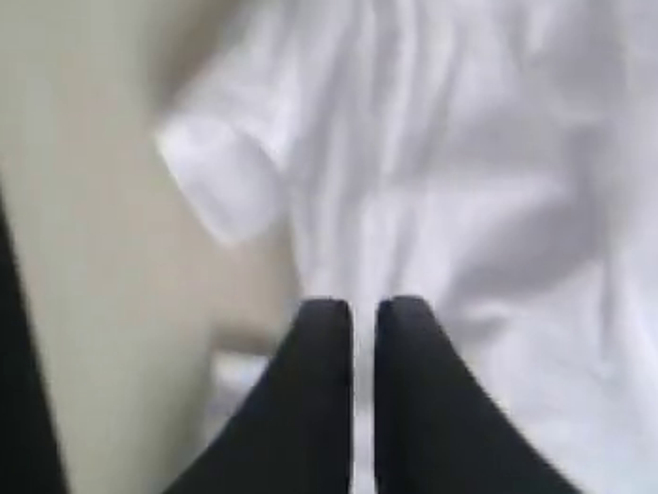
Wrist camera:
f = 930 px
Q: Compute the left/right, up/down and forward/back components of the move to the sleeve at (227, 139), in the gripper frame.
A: 1.7 inches to the left, 1.9 inches down and 8.0 inches forward
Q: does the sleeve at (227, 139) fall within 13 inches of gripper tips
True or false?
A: true
